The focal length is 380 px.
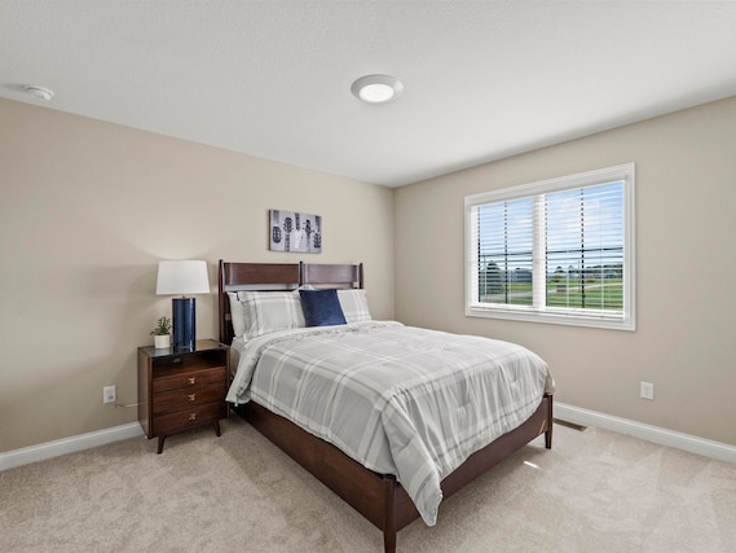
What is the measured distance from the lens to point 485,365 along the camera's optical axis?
2300 mm

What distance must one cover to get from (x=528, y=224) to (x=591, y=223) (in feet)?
1.93

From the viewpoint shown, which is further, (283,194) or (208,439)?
(283,194)

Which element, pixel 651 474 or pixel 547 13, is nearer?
pixel 547 13

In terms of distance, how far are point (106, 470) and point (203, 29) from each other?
107 inches

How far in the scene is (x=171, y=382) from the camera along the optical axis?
2774 millimetres

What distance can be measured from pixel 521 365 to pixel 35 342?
133 inches

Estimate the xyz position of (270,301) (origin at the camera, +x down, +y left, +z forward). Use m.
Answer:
(0.22, 0.89, 3.47)

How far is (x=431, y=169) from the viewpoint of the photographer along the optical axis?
4.20m

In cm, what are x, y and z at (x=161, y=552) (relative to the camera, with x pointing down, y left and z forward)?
(127, 95, 176)

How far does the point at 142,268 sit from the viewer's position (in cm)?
315

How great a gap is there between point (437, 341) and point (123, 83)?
8.89 feet

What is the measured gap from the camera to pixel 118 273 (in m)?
3.04

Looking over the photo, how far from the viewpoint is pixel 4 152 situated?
2.60 metres

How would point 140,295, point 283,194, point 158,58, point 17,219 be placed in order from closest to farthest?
1. point 158,58
2. point 17,219
3. point 140,295
4. point 283,194

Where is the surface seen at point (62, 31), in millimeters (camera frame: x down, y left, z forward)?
(-1221, 1522, 1918)

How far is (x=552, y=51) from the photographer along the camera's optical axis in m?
2.01

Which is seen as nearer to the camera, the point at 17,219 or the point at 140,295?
the point at 17,219

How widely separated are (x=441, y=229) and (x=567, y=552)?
3.31 m

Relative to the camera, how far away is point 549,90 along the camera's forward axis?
2418mm

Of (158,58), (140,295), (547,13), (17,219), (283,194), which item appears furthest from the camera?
(283,194)

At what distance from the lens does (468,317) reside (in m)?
4.17

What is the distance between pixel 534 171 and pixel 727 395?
2271mm
